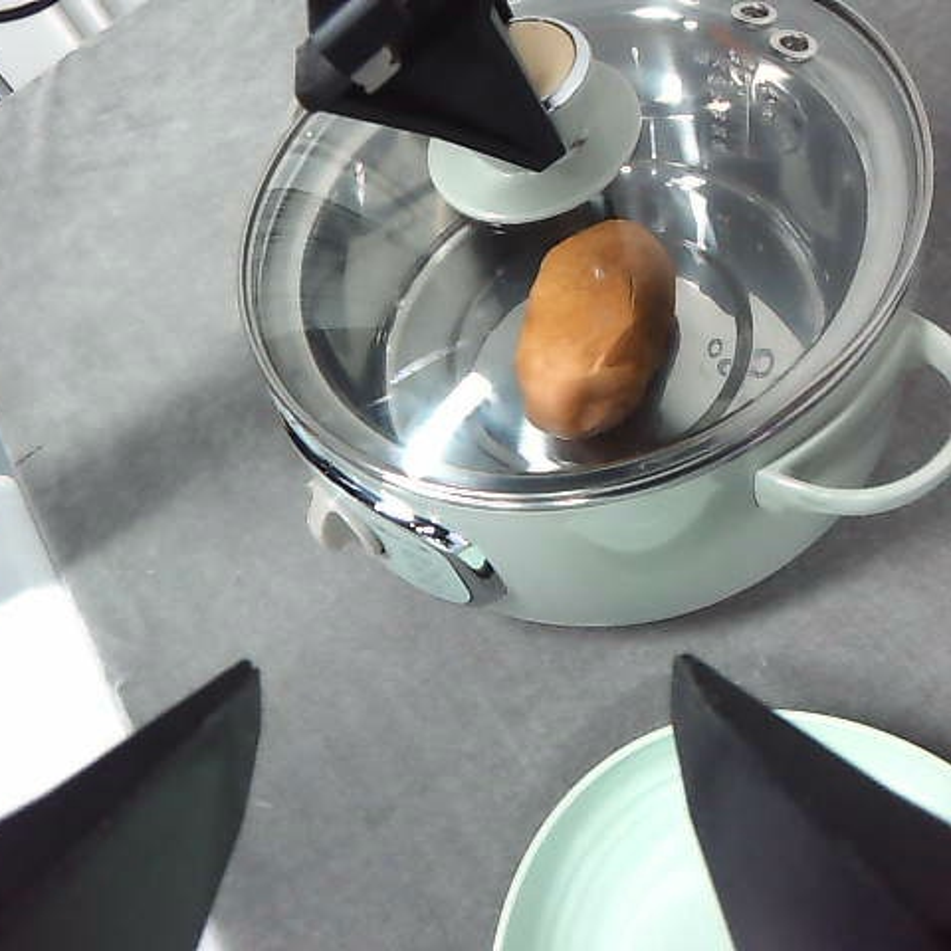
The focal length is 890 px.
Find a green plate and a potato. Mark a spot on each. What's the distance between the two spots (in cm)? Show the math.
Green plate: pixel (611, 872), depth ≈ 33.7 cm
Potato: pixel (597, 327), depth ≈ 33.2 cm
Difference across the image ≈ 20.4 cm
Depth difference = 33.7 - 33.2 = 0.5 cm
Distance = √(difference across the image² + depth difference²) = √(20.4² + 0.5²) = 20.4 cm
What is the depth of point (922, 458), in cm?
38.1
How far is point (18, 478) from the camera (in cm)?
52.0
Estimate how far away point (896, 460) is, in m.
0.384
